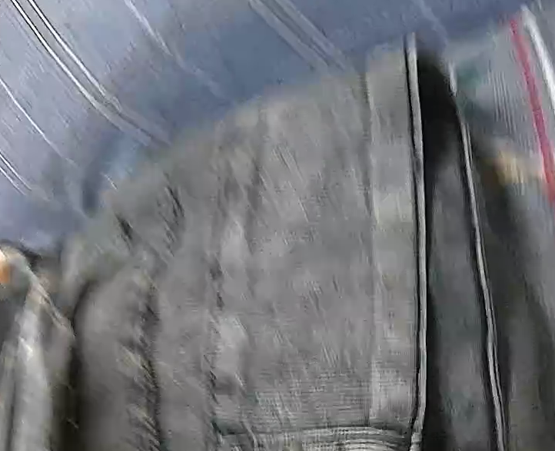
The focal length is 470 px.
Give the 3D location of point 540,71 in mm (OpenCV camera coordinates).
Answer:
(119, -84, 198)

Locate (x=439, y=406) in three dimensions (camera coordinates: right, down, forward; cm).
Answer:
(5.0, 5.6, 13.3)

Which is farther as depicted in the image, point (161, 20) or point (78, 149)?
point (78, 149)

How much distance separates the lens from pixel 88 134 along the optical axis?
0.396m

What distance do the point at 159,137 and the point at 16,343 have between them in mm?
277

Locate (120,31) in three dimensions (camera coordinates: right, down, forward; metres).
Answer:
(-0.125, -0.152, 0.325)

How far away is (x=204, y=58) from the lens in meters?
0.332

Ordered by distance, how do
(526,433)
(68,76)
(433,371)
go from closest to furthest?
1. (526,433)
2. (433,371)
3. (68,76)

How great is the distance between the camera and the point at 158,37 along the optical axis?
1.064 feet

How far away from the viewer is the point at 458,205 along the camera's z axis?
0.165 meters

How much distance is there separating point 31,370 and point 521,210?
0.385 metres

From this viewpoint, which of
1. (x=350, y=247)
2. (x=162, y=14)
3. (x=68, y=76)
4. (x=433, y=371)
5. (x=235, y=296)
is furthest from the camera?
(x=68, y=76)

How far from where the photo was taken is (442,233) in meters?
0.161

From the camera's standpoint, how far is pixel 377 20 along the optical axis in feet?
0.952

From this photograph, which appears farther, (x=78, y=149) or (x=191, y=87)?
(x=78, y=149)

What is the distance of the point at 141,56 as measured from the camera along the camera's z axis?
337 mm

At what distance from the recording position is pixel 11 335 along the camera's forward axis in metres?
0.477

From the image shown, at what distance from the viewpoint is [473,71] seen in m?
0.230

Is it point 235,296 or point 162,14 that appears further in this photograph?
point 162,14

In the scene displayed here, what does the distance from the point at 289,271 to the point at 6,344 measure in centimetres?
42.4

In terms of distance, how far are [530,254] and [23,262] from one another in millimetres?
564

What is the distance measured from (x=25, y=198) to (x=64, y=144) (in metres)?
0.104

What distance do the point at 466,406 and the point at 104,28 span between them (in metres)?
0.349
